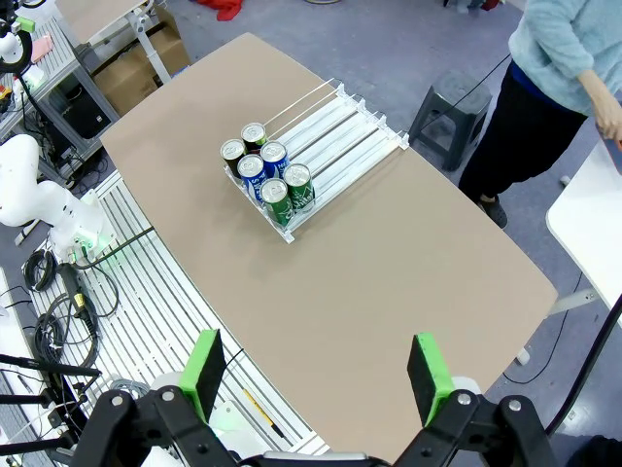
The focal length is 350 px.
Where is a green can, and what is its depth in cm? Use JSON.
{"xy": [296, 175], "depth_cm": 64.8}
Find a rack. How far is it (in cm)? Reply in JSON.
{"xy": [342, 140], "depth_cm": 82.6}
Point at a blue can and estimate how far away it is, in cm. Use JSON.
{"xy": [273, 153], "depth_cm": 66.7}
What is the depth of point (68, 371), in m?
0.65
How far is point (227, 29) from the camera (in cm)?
227.0
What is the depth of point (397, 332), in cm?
67.2
